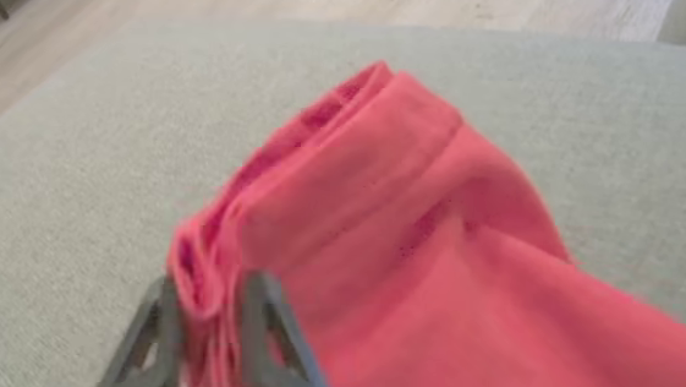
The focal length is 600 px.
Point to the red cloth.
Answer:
[461, 306]

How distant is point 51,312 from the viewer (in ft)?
0.862

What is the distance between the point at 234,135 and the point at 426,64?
105mm

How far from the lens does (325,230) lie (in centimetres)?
12.9

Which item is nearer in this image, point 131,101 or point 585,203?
point 585,203

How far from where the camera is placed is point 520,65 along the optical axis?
12.30 inches

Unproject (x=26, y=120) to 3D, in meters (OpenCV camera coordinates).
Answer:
(-0.243, -0.059, 0.433)

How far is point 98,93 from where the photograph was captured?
0.421m

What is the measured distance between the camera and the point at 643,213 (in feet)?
0.743

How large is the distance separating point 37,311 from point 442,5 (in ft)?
3.016

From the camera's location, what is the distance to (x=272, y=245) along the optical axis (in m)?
0.121

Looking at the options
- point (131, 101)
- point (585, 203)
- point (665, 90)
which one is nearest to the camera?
point (585, 203)

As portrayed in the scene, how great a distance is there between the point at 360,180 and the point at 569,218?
4.82 inches

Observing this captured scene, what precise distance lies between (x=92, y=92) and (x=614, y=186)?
1.129 feet

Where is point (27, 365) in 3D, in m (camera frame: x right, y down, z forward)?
(-0.140, 0.077, 0.243)

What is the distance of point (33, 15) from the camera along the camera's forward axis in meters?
1.634

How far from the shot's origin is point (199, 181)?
30.1 cm
